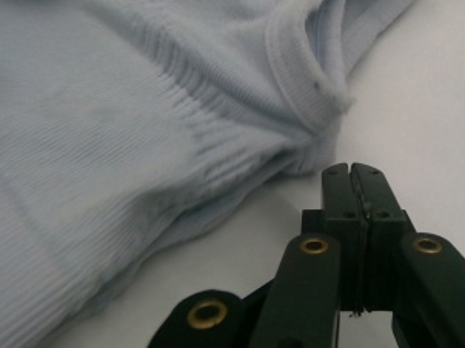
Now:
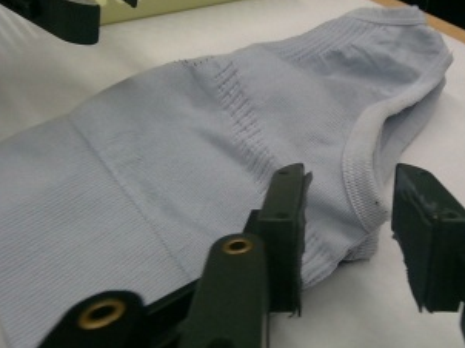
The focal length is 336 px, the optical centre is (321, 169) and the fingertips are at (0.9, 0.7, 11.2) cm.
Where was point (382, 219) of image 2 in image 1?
[332, 110]
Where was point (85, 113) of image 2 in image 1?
out of view
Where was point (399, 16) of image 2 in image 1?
out of view
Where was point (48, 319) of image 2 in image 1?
out of view
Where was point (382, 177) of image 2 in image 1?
[345, 61]
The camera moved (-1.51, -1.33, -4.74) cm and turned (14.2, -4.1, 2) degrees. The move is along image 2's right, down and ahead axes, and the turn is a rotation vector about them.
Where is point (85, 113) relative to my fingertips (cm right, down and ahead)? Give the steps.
In image 1: out of view, so can't triangulate
Estimated depth ≈ 17.0 cm
Right of the camera ≈ -12.1 cm
Down from the camera ≈ -2.9 cm
Offset = (right, down, depth) − fingertips = (-12.1, -2.9, 17.0) − (0.9, 0.7, 11.2) = (-13.0, -3.6, 5.8) cm
Between the fingers? no
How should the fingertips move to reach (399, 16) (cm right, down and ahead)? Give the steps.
In image 1: out of view, so can't triangulate
Estimated depth ≈ 24.6 cm
Right of the camera = (x − centre x) × depth / focal length = (399 − 321) × 24.6 / 336 = 5.7 cm
Down from the camera = (y − centre y) × depth / focal length = (16 − 169) × 24.6 / 336 = -11.2 cm
Offset = (right, down, depth) − fingertips = (5.7, -11.2, 24.6) − (0.9, 0.7, 11.2) = (4.8, -11.9, 13.4) cm
Between the fingers? no
